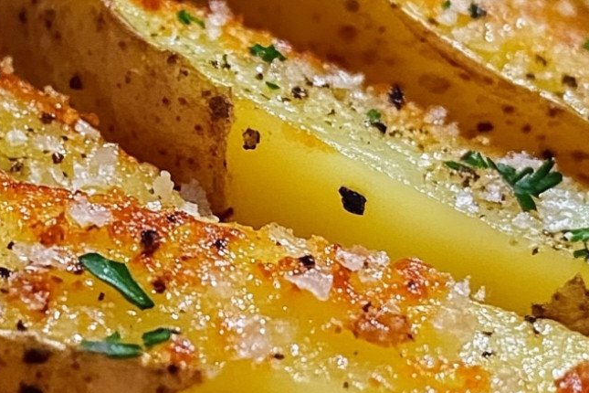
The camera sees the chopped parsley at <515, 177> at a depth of 198 mm.
